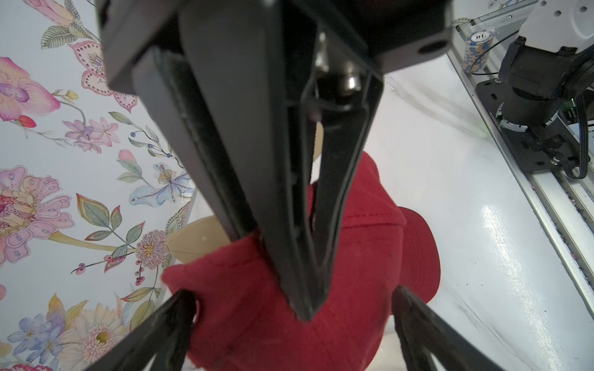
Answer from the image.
Query: From the camera's viewpoint, is point [66, 260] closer in than point [462, 221]? (Y/N)
Result: N
Query: depth check: point [363, 271] vs point [80, 91], which is farther
Result: Looks like point [80, 91].
Query: What's farther from the viewpoint: point [516, 229] or point [62, 179]?
Result: Probably point [62, 179].
Query: How far from the camera would you say point [498, 41] is?
Result: Its depth is about 441 mm.
Query: Distance between point [66, 260] and point [498, 41] please
Result: Close to 962 mm.
